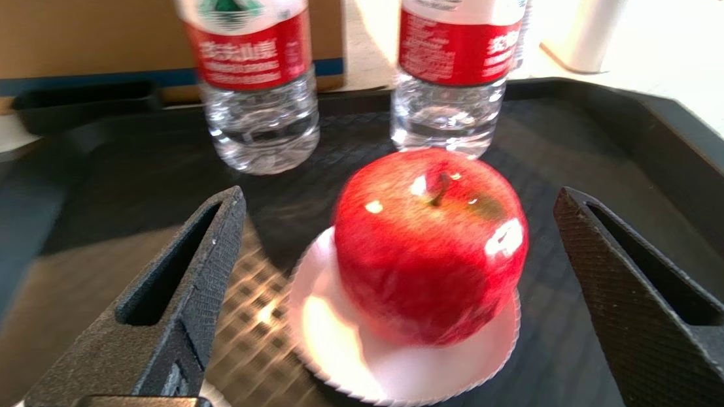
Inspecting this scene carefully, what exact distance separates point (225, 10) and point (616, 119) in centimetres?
28.8

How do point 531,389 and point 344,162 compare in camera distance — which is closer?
point 531,389

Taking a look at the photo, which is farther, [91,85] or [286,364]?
[91,85]

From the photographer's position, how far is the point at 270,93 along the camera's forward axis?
0.270 metres

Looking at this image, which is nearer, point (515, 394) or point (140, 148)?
point (515, 394)

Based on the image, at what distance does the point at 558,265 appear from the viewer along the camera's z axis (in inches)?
9.83

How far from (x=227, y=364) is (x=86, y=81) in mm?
280

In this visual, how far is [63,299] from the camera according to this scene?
0.232m

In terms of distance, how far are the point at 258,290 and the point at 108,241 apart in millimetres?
105

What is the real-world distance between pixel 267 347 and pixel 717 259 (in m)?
0.269

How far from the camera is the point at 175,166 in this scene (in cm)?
31.0

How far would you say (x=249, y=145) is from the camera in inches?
11.35

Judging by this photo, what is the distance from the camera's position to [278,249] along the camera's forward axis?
0.256 metres

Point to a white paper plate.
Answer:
(404, 362)

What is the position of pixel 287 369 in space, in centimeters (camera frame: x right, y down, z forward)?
(-3.6, 8.0, 20.4)

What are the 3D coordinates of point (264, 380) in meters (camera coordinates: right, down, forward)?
(-0.046, 0.084, 0.200)

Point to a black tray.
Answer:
(700, 172)

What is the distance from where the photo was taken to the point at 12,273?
23.8 centimetres

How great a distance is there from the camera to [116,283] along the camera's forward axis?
0.788 ft
